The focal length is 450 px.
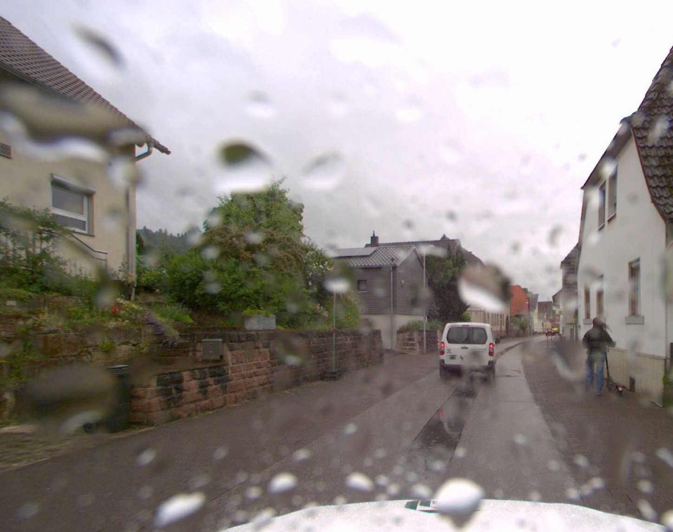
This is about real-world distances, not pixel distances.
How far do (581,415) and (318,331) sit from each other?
832 cm

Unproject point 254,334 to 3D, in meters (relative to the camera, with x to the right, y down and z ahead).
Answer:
(-1.68, 1.51, 10.33)

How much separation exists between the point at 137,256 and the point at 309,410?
7.94 meters

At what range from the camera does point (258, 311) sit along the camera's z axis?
1206cm

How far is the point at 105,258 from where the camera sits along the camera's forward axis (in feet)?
43.6

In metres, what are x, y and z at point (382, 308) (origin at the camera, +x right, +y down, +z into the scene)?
(2.84, 2.51, 26.89)

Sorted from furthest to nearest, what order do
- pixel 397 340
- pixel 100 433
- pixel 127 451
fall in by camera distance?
pixel 397 340
pixel 100 433
pixel 127 451

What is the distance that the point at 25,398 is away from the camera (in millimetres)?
8243

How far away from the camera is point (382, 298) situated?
26919 millimetres

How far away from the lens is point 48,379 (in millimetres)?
8578

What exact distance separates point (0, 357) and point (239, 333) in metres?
4.13

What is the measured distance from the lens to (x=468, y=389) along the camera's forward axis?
12.9m

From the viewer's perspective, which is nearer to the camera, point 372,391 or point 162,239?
point 372,391

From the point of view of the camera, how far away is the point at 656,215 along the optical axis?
304 inches

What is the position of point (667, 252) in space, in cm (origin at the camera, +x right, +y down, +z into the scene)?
(514, -26, 620)

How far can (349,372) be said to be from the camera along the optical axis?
50.0 feet

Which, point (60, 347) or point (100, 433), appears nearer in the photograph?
point (100, 433)

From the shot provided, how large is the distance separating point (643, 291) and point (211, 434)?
28.1 feet

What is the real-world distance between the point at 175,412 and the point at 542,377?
34.1 ft

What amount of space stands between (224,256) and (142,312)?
350 centimetres

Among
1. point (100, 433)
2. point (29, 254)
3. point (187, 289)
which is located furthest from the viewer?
point (187, 289)

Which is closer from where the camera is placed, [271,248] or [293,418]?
[293,418]

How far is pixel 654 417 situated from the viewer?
20.3 feet
